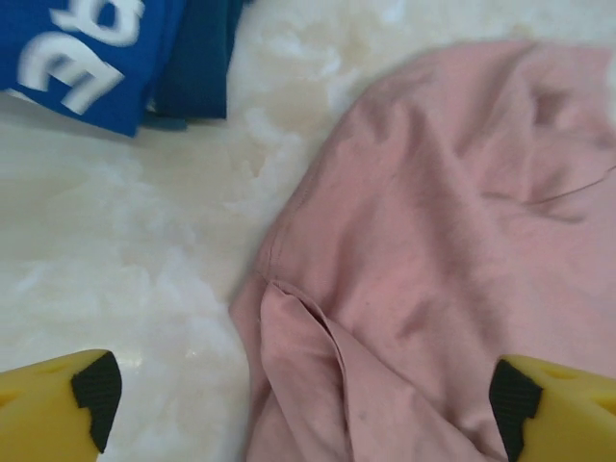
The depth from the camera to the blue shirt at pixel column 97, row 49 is 0.151 m.
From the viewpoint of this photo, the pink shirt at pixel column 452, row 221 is 0.197 m away.
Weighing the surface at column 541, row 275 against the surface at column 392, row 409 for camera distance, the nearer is the surface at column 392, row 409.
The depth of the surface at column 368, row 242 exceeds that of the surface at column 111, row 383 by 0.116 m.
